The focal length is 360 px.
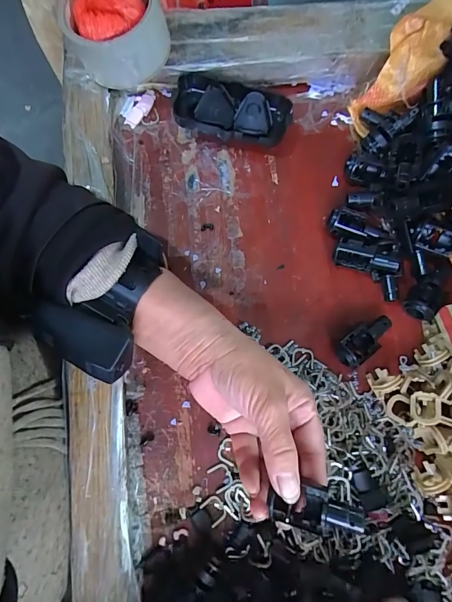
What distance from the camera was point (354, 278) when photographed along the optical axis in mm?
335

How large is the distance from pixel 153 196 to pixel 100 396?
184 mm

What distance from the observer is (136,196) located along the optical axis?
0.337m

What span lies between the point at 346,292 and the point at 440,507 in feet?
0.607

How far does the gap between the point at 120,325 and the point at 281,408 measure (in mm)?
114

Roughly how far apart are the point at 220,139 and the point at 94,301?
0.204m

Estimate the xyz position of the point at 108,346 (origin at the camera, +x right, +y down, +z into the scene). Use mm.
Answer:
(-73, 28, 223)

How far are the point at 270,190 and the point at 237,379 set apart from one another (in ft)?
0.659

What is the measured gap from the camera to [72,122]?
1.073ft

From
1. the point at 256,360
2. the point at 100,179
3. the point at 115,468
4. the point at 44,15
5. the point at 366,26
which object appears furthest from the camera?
the point at 44,15

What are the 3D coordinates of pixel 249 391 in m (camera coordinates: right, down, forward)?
(0.014, 0.054, 0.219)

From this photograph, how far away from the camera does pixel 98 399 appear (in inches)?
11.34

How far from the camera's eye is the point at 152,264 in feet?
0.825

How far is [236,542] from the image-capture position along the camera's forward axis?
0.287 metres

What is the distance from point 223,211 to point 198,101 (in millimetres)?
116

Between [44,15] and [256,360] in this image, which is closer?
[256,360]

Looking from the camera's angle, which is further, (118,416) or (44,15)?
(44,15)

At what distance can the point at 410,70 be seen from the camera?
0.318 m

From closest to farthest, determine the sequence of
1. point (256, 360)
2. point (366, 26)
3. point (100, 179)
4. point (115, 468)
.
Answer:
point (256, 360) < point (115, 468) < point (100, 179) < point (366, 26)

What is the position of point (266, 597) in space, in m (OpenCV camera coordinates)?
(0.029, 0.217, 0.276)

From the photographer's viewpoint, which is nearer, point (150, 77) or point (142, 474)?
point (142, 474)

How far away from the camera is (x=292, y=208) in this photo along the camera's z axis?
345 millimetres

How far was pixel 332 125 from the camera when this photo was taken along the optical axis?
36.8cm
